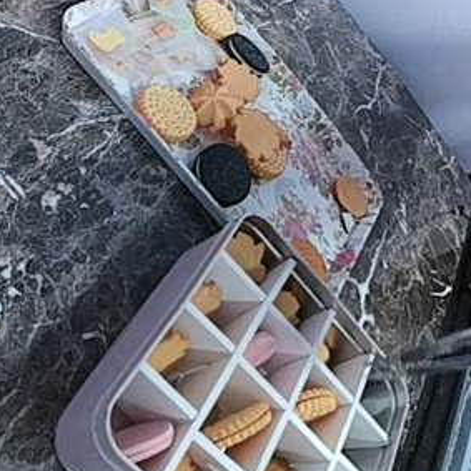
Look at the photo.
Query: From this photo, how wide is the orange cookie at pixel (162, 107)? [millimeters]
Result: about 47mm
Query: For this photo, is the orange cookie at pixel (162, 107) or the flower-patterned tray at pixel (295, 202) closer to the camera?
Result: the orange cookie
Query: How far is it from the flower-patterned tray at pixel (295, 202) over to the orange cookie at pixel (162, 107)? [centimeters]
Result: about 14.3cm
